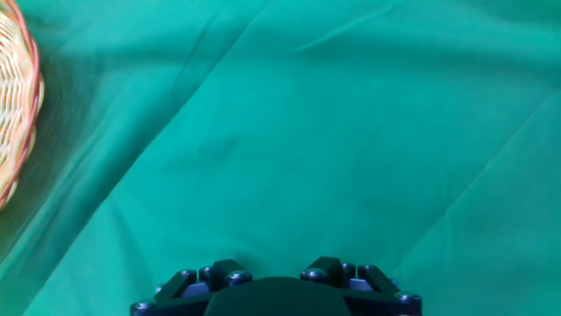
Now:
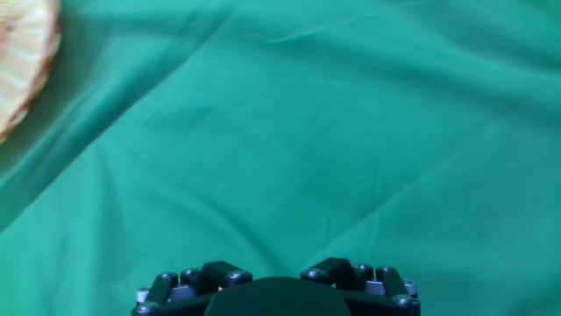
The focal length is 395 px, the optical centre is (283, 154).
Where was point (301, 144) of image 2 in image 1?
[350, 157]
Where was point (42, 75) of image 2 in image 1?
[30, 134]
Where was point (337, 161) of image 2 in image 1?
[393, 168]
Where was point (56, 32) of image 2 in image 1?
[40, 80]
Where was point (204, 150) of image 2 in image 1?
[241, 185]
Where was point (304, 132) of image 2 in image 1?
[350, 144]
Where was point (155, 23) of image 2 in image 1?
[155, 51]
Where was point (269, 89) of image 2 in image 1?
[301, 104]
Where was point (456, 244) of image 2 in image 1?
[535, 232]
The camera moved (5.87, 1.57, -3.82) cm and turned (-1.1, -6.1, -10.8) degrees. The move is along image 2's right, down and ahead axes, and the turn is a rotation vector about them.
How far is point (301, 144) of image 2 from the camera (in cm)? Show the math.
In image 1: (350, 157)
Lens distortion: small
Without the rotation = (350, 157) rotated by (1.1, 6.1, 10.8) degrees = (393, 166)
Disparity in x = 393 - 301 = 92 px
Pixels from centre = 393 - 283 = 110 px
Depth = (focal length * move right - pixels from centre * move ahead) / disparity = (395 * 5.87 - 110 * (-3.82)) / 92 = (2318.65 - (-420.2)) / 92 = 2738.85 / 92 = 29.8 cm
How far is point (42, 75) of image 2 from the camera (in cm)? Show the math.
In image 1: (30, 134)
Lens distortion: small
Without the rotation = (30, 134) rotated by (1.1, 6.1, 10.8) degrees = (93, 87)
Disparity in x = 93 - 42 = 51 px
Pixels from centre = 93 - 283 = -190 px
Depth = (focal length * move right - pixels from centre * move ahead) / disparity = (395 * 5.87 - (-190) * (-3.82)) / 51 = (2318.65 - 725.8) / 51 = 1592.85 / 51 = 31.2 cm
